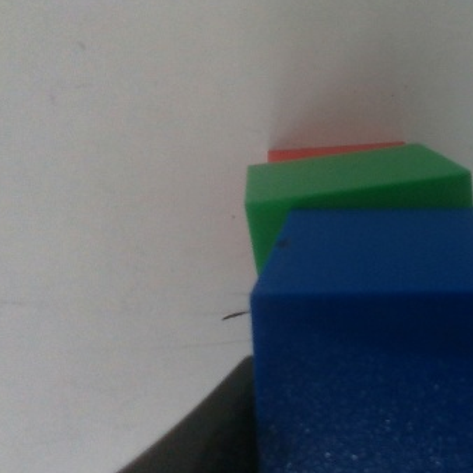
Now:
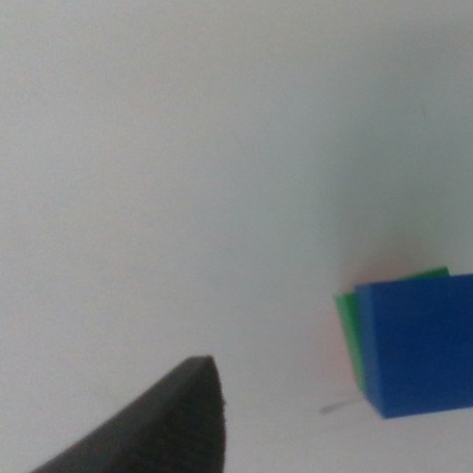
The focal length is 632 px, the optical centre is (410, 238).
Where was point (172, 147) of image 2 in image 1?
out of view
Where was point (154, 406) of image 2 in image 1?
on the gripper
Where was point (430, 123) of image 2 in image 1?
out of view
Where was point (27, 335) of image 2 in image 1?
out of view
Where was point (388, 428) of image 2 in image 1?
hidden
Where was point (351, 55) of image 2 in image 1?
out of view
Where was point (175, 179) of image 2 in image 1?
out of view
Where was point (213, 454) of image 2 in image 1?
on the gripper
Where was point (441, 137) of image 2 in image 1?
out of view
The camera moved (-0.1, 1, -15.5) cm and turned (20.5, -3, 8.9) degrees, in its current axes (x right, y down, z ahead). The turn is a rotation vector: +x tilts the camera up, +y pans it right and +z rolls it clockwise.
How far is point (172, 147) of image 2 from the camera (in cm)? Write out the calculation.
Match in image 1: out of view, so can't triangulate
Depth ~ 37.0 cm
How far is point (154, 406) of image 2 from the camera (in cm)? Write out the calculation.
Match in image 1: it moves with the camera, so can't triangulate
Depth ~ 9.4 cm
